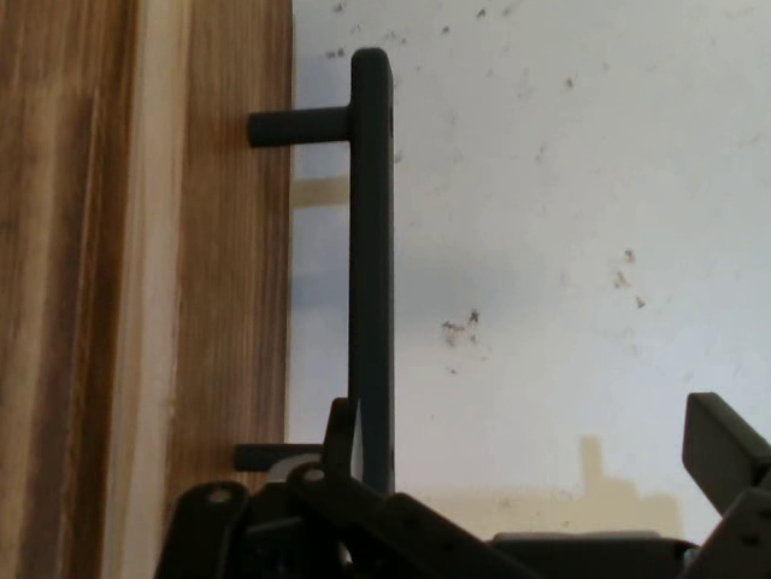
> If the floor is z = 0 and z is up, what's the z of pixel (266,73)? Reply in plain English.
It's 0.048 m up.
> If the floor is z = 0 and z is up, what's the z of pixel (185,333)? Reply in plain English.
Its height is 0.112 m.
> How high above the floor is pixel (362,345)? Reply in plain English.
It's 0.075 m up.
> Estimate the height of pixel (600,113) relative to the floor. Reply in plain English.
Its height is 0.000 m.
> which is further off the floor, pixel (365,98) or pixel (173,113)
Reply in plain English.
It's pixel (173,113).
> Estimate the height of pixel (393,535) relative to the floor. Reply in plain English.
Its height is 0.205 m.
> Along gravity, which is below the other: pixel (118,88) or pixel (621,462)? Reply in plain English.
Pixel (621,462) is lower.
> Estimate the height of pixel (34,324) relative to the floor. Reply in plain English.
It's 0.137 m up.
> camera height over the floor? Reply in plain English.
It's 0.314 m up.
